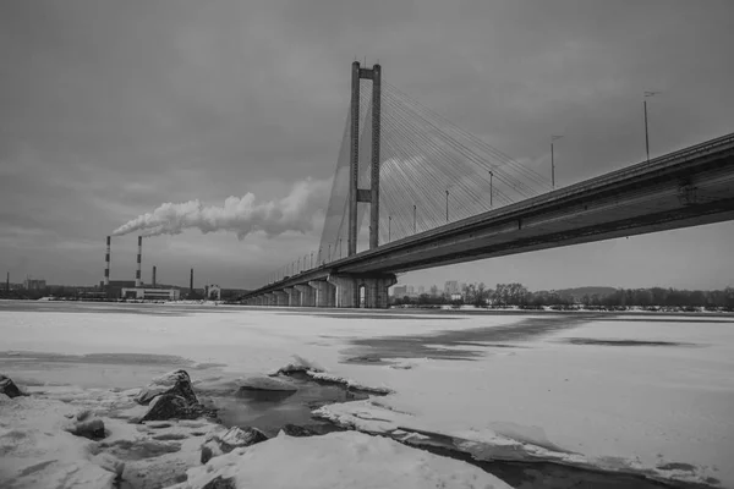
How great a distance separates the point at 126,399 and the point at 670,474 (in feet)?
25.1

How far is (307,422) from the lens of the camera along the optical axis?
6.52 m

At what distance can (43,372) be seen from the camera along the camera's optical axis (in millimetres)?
9781

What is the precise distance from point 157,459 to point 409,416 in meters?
3.34

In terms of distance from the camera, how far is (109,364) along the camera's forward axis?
36.2ft

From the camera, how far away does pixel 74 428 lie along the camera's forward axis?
5.57 metres

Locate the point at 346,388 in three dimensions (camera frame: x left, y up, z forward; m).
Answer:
(0.40, -2.86, 8.98)

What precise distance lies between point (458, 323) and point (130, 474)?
30.3 meters

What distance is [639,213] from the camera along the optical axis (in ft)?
124

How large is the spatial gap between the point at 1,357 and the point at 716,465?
1517 cm

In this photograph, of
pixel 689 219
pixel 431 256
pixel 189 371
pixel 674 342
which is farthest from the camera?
pixel 431 256

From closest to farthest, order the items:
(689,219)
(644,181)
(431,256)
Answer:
(644,181), (689,219), (431,256)

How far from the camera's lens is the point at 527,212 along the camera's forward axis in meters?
43.3

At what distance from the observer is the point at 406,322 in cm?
3475

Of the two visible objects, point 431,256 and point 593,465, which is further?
point 431,256

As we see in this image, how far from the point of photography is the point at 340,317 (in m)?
40.5

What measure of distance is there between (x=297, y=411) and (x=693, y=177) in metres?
33.6

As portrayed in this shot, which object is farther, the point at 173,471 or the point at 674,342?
the point at 674,342

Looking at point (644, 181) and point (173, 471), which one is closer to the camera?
point (173, 471)

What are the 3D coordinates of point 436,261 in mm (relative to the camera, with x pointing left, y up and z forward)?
(-11534, -2756, 75250)

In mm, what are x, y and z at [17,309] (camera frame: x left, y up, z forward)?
(34612, -6486, 44688)

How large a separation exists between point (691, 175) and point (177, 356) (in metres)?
33.5

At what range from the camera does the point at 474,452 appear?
5.26 m
